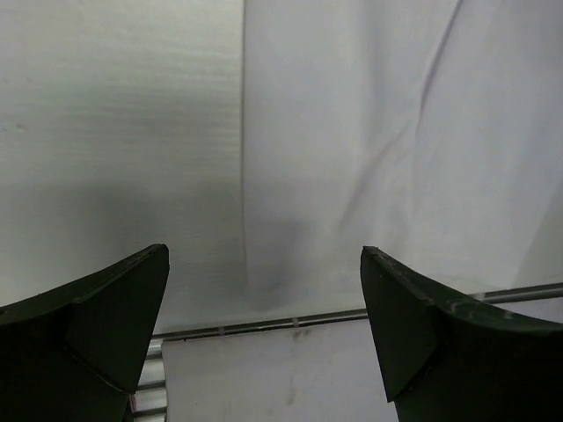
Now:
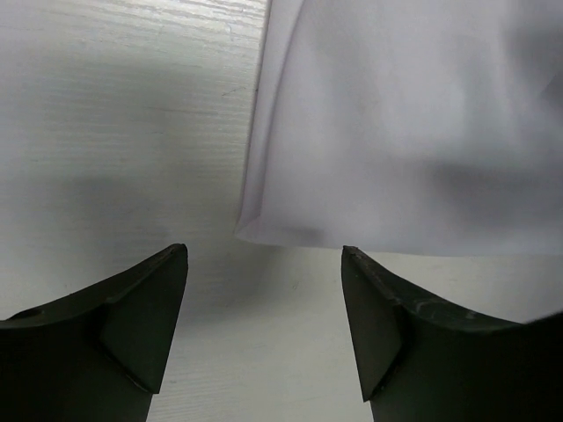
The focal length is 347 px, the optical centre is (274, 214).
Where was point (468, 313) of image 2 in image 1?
on the gripper
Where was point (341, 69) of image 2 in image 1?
out of view
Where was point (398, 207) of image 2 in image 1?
out of view
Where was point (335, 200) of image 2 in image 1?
out of view
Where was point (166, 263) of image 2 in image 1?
on the gripper
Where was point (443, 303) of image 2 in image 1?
on the gripper
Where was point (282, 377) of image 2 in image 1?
[299, 147]
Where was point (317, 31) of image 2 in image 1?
out of view
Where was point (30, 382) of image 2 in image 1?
on the gripper
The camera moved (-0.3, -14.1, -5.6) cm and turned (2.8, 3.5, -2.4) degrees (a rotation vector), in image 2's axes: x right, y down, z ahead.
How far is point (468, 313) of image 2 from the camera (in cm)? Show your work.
Same point in image 1: it moves with the camera, so can't triangulate
Estimated depth: about 7.7 cm
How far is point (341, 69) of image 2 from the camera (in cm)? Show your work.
Same point in image 1: out of view, so can't triangulate
Estimated depth: about 16.1 cm
